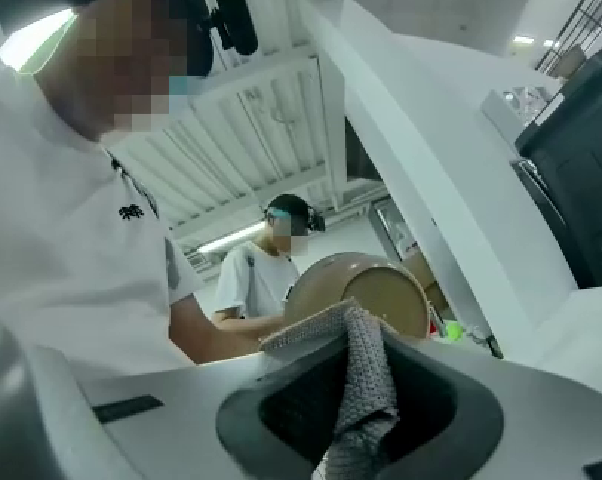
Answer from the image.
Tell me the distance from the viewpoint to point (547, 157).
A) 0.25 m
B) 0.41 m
B
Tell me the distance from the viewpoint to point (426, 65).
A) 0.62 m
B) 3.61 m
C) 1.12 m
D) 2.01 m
A
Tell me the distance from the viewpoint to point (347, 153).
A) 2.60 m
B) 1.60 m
A
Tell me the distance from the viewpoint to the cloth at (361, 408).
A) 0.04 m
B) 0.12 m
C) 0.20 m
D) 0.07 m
D
